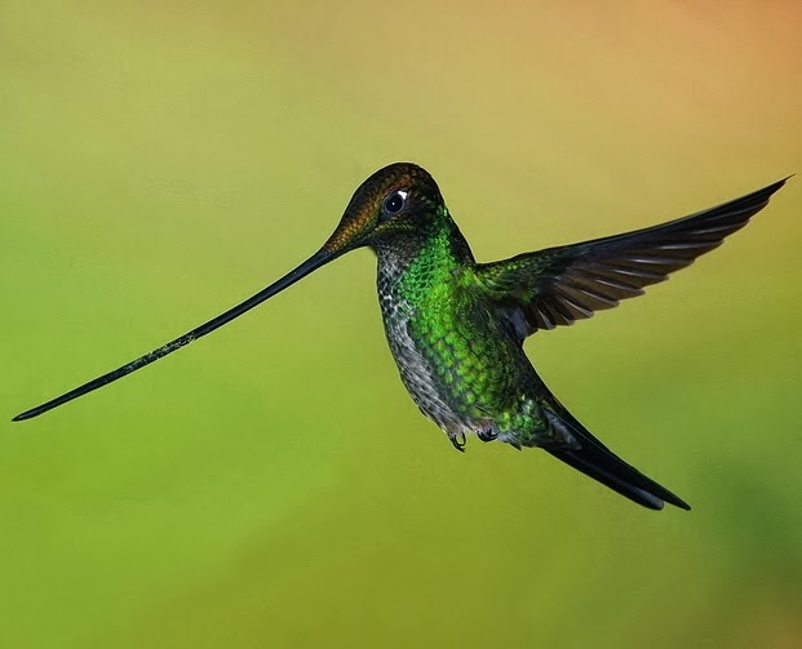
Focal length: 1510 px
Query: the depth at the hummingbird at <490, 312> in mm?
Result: 396
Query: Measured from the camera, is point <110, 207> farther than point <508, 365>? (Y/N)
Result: Y
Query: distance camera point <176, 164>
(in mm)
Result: 543
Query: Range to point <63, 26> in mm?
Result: 530
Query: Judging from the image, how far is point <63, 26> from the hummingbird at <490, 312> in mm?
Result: 220
